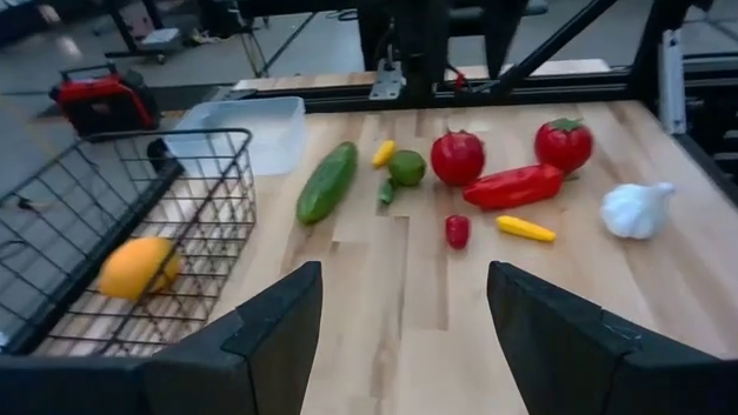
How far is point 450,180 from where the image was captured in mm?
486

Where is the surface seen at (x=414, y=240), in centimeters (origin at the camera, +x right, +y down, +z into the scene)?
(5.3, 3.8, 43.8)

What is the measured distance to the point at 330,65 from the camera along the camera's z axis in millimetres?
3200

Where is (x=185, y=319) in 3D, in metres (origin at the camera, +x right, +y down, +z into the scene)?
(-0.187, 0.114, 0.387)

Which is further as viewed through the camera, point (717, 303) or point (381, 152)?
point (381, 152)

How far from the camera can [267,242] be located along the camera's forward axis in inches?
18.21

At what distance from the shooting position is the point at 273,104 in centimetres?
63.5

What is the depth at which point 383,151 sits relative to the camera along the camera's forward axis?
0.56 m

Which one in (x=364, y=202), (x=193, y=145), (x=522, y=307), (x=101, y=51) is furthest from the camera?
(x=101, y=51)

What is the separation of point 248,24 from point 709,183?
42.22 inches

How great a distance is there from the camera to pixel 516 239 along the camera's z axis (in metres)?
0.42

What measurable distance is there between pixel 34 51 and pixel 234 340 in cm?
613.4

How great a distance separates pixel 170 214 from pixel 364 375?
1.186 feet

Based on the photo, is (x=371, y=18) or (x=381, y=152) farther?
(x=371, y=18)

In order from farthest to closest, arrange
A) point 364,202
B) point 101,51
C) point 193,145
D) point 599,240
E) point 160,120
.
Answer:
1. point 101,51
2. point 160,120
3. point 193,145
4. point 364,202
5. point 599,240

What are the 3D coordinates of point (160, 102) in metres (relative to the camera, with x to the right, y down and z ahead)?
(-1.675, -0.843, 3.064)

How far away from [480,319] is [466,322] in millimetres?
14

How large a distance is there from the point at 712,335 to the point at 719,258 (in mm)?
100

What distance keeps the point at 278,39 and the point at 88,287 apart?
393.2 centimetres

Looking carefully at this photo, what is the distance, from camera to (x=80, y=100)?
2.52 meters

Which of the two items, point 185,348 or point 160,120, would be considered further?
point 160,120

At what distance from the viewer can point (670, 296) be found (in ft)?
1.14

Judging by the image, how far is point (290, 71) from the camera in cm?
321.7
